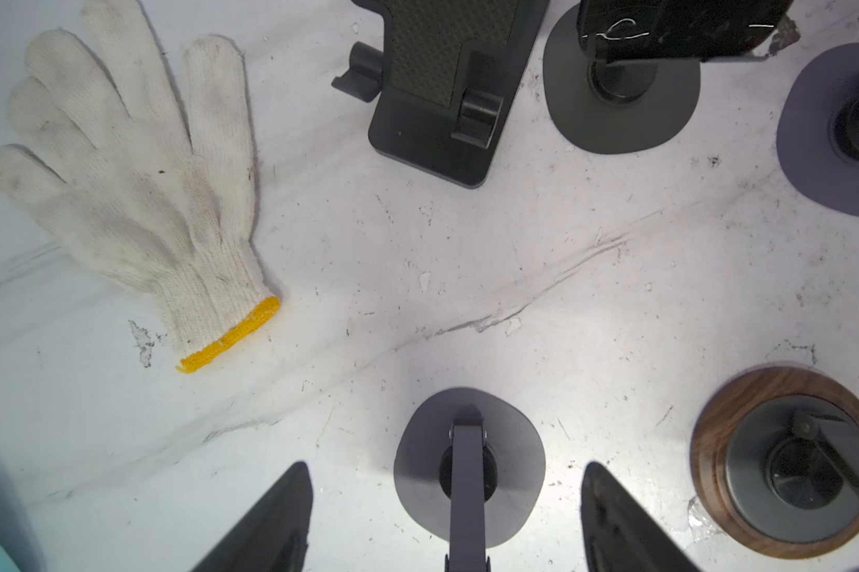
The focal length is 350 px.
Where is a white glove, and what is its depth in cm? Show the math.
Pixel: (142, 193)
Edges: (74, 257), (245, 85)
Apparent size = sqrt((245 - 74)^2 + (257 - 85)^2) = 243 px
Real size: about 13.6 cm
Distance from the camera = focal length * real size / apparent size = 350 * 13.6 / 243 = 19.6 cm
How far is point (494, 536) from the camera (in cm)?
19.9
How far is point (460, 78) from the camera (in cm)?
13.9
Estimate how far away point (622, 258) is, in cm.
19.3
